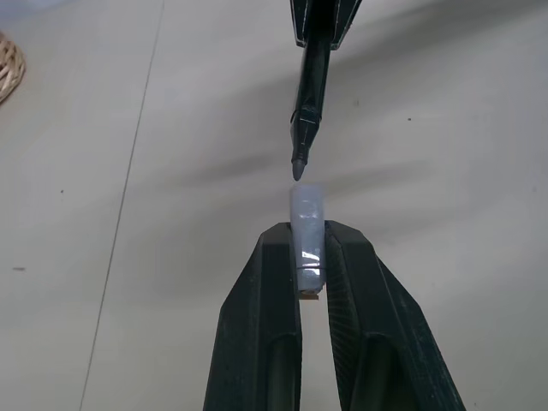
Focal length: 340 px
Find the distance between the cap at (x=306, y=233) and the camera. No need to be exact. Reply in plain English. I'd estimate 92 millimeters.
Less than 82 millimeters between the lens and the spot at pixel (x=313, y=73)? No.
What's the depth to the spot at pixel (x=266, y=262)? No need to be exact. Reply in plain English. That's 75 millimeters.
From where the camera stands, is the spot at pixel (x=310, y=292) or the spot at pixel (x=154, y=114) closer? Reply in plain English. It looks like the spot at pixel (x=310, y=292) is nearer.
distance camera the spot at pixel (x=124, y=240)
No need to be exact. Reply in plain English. 264 millimeters, roughly.
